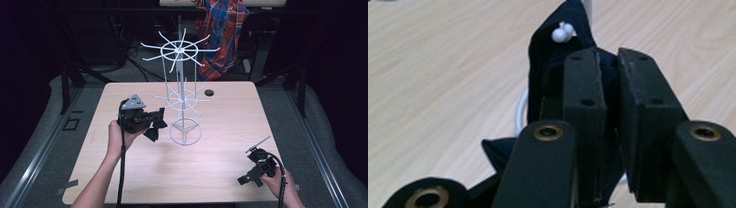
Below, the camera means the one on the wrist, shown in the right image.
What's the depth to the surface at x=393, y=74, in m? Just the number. 0.381
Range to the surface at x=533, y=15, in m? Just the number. 0.419
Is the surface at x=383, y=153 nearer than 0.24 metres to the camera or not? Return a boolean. False
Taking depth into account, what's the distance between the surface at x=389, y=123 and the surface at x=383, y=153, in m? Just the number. 0.030
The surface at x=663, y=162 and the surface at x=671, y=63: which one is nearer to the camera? surface at x=663, y=162
